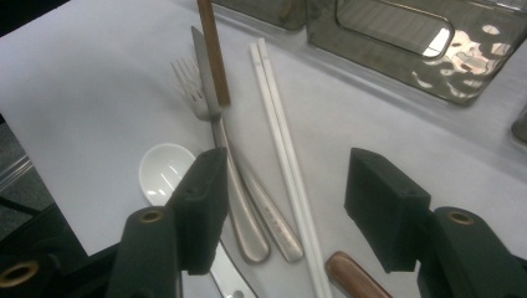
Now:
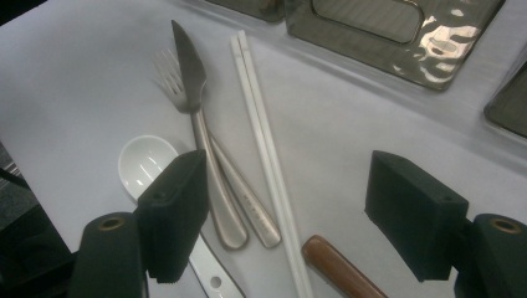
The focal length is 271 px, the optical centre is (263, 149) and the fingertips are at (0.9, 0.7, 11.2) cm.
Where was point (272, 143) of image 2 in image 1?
[294, 154]
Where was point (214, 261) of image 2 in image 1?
[237, 275]
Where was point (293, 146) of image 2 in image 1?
[315, 158]
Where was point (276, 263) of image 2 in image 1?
[298, 278]
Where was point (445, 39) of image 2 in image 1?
[475, 55]
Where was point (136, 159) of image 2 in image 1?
[156, 167]
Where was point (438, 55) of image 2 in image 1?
[465, 70]
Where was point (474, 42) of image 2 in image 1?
[505, 60]
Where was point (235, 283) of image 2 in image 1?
[256, 296]
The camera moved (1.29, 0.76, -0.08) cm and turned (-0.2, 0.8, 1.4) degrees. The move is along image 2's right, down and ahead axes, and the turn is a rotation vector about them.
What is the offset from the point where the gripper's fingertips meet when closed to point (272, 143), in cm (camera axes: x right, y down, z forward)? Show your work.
Same point in image 1: (294, 154)
Lens distortion: small
Corrected for the turn = (294, 154) rotated by (0.2, -0.8, -1.4) degrees = (290, 152)
Disparity in x = 290 - 272 = 18 px
Pixels from centre = 290 - 263 = 27 px
Depth = (focal length * move right - pixels from centre * move ahead) / disparity = (271 * 1.29 - 27 * (-0.08)) / 18 = (349.59 - (-2.16)) / 18 = 351.75 / 18 = 19.5 cm
Right of the camera = (x - centre x) * depth / focal length = (272 - 263) * 19.5 / 271 = 0.6 cm
Down from the camera = (y - centre y) * depth / focal length = (143 - 149) * 19.5 / 271 = -0.4 cm
Offset = (right, down, depth) - fingertips = (0.6, -0.4, 19.5) - (0.9, 0.7, 11.2) = (-0.3, -1.1, 8.3) cm
Would the fingertips close on that exact spot? no
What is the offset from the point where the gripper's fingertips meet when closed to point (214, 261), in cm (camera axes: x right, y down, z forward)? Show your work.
Same point in image 1: (237, 275)
Lens distortion: small
Corrected for the turn = (237, 275) rotated by (0.2, -0.8, -1.4) degrees = (236, 275)
Disparity in x = 236 - 214 = 22 px
Pixels from centre = 236 - 263 = -27 px
Depth = (focal length * move right - pixels from centre * move ahead) / disparity = (271 * 1.29 - (-27) * (-0.08)) / 22 = (349.59 - 2.16) / 22 = 347.43 / 22 = 15.8 cm
Right of the camera = (x - centre x) * depth / focal length = (214 - 263) * 15.8 / 271 = -2.9 cm
Down from the camera = (y - centre y) * depth / focal length = (261 - 149) * 15.8 / 271 = 6.5 cm
Offset = (right, down, depth) - fingertips = (-2.9, 6.5, 15.8) - (0.9, 0.7, 11.2) = (-3.8, 5.8, 4.6) cm
Would the fingertips close on that exact spot? no
